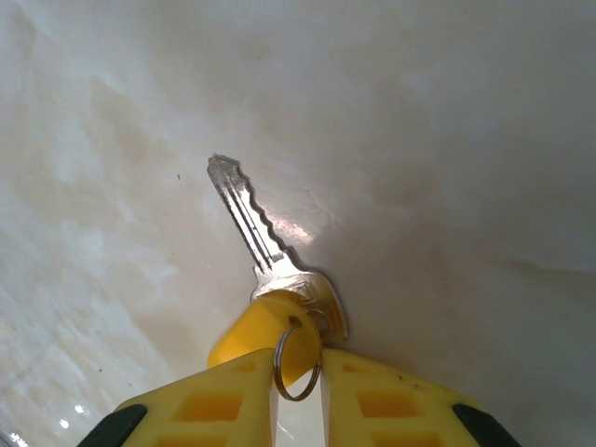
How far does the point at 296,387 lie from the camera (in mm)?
101

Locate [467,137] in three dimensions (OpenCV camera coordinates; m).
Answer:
(0.030, -0.016, 0.064)

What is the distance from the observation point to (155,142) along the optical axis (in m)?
0.10

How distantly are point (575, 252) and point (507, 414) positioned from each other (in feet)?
0.13

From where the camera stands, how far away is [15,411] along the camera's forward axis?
0.664 feet

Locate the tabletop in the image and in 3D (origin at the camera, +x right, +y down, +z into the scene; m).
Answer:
(466, 140), at (0.030, -0.015, 0.064)

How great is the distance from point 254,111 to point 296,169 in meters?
0.02

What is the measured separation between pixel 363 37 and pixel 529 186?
0.04 metres

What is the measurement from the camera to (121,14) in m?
0.09

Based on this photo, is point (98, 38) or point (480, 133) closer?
point (480, 133)

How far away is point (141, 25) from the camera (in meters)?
0.09

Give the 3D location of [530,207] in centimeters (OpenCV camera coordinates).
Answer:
(4.0, -0.4, 6.3)

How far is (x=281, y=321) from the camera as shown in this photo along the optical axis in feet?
0.29

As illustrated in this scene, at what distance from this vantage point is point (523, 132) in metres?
0.06

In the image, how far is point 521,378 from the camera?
2.90 inches

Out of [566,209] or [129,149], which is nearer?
[566,209]

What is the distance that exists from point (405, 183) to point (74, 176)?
4.03 inches

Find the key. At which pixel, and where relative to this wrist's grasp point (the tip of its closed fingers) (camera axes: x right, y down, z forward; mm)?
[248,220], offset (-13, -37, -3)
